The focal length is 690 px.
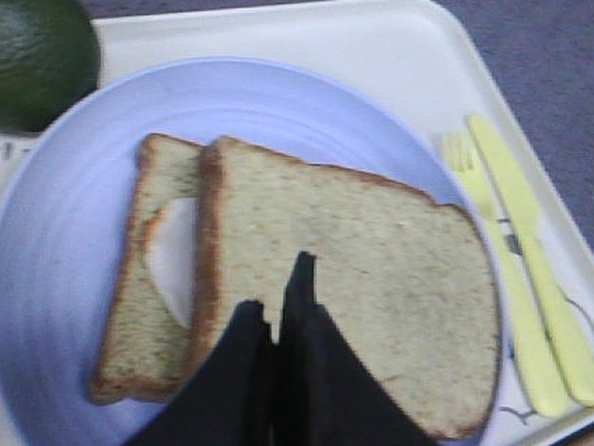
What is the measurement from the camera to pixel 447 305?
0.298 metres

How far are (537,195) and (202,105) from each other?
20.2 cm

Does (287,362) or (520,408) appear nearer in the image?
(287,362)

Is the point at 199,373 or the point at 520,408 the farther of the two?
the point at 520,408

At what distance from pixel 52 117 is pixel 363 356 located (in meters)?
0.157

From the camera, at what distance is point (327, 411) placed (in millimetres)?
84

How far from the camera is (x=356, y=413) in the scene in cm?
8.4

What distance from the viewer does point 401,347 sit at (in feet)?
0.915

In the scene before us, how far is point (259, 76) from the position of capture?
33.4cm

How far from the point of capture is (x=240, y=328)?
111 millimetres

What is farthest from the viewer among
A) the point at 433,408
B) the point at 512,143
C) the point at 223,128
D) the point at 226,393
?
the point at 512,143

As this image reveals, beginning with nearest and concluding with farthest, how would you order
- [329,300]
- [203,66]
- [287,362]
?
[287,362] → [329,300] → [203,66]

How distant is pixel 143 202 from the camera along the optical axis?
0.935ft

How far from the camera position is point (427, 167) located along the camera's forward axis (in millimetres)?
348

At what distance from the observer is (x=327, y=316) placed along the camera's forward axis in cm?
11.3

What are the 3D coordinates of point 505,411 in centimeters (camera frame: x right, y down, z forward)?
(10.0, 9.1, 33.8)

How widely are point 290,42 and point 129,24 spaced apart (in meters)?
0.092

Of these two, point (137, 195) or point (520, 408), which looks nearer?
point (137, 195)

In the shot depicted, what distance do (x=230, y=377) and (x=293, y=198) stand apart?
173mm

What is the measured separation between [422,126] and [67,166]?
20.4cm

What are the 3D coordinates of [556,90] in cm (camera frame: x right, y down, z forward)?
(17.4, -8.9, 46.1)

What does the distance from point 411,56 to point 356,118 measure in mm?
90

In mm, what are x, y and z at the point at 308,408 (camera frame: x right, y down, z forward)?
(2, 24, 89)
